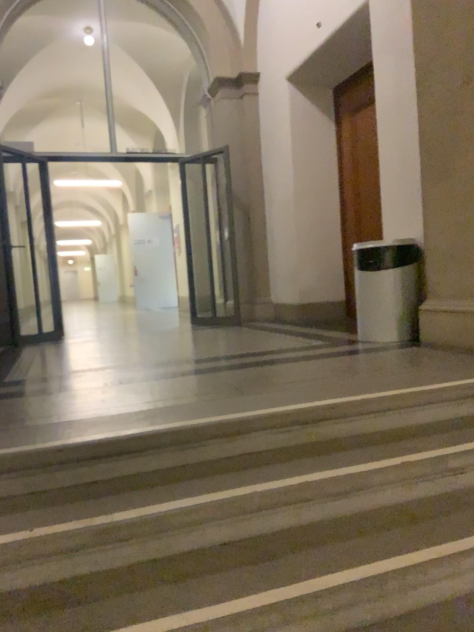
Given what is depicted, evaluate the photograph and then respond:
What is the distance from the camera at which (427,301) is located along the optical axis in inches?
131

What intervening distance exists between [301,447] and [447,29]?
2.47m

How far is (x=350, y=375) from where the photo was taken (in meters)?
2.58

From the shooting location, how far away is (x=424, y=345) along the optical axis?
10.8 ft

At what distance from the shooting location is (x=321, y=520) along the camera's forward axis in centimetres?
174

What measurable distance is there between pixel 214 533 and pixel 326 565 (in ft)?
1.17

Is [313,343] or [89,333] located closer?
[313,343]

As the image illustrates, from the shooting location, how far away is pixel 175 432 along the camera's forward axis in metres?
1.89

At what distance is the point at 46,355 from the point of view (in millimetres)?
3990

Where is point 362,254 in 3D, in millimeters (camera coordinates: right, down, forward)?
(928, -401, 3871)

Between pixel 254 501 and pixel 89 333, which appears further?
pixel 89 333

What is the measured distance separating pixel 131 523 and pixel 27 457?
454mm

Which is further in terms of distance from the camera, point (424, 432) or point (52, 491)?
point (424, 432)

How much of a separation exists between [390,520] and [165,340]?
2.86 metres

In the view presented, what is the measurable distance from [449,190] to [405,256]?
0.71m

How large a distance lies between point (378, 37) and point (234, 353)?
2.74 metres

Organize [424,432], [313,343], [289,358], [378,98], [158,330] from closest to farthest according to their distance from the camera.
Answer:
[424,432], [289,358], [313,343], [378,98], [158,330]

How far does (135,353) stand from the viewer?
3.83 m

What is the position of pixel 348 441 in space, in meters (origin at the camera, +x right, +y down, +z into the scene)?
(0.44, 0.52, 2.07)

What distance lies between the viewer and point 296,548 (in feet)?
5.21

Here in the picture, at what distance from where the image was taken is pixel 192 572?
150 cm

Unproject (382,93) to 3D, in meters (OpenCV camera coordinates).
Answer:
(1.14, -1.67, 4.10)

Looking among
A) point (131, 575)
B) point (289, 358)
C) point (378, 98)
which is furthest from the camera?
point (378, 98)
